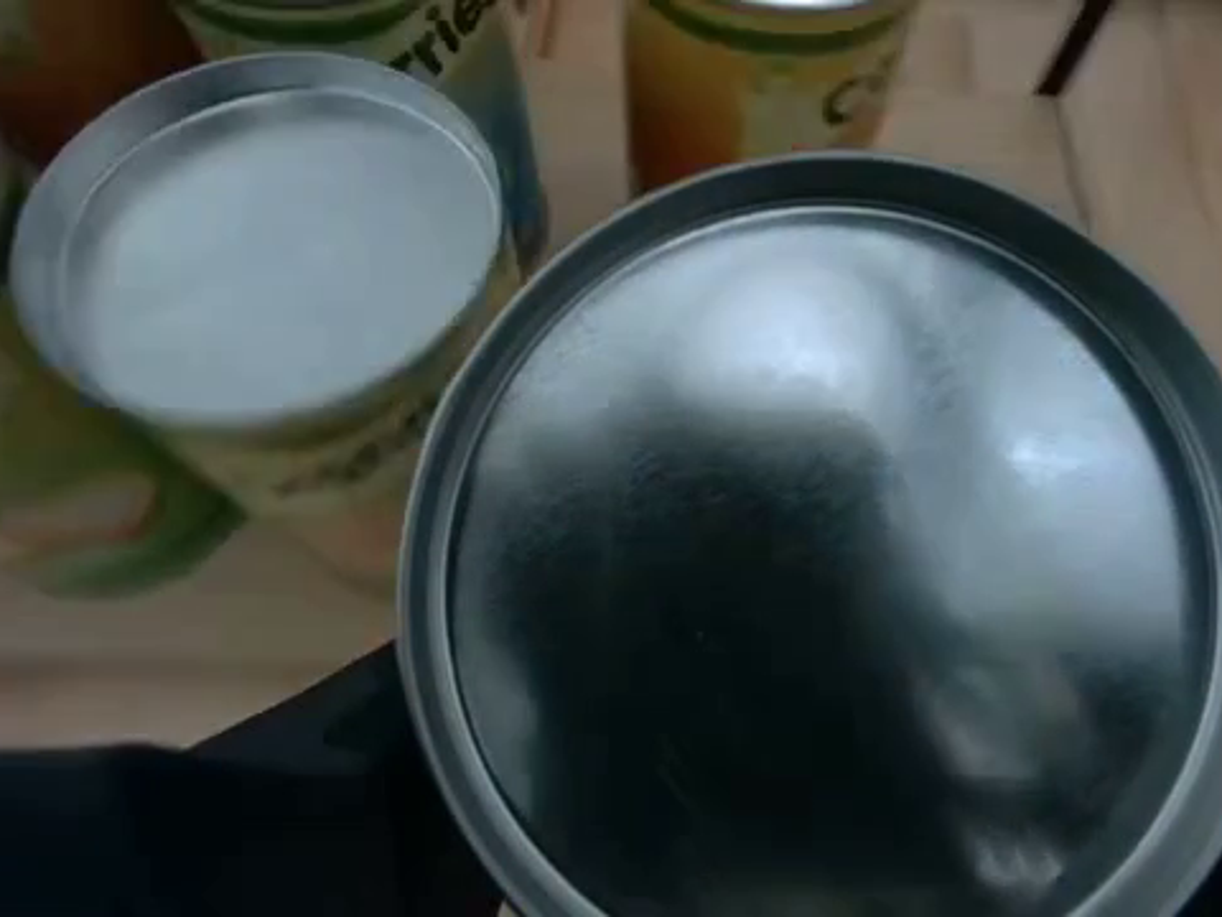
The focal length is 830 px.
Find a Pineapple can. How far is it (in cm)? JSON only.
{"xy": [757, 75], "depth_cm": 16.5}
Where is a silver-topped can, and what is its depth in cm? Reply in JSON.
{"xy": [263, 266], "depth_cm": 12.3}
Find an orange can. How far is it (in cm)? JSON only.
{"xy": [54, 59], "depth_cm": 16.0}
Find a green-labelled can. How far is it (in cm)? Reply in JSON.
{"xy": [59, 500], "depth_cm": 16.1}
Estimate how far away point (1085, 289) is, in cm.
7.5
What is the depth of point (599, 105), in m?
0.265
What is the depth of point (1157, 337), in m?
0.072
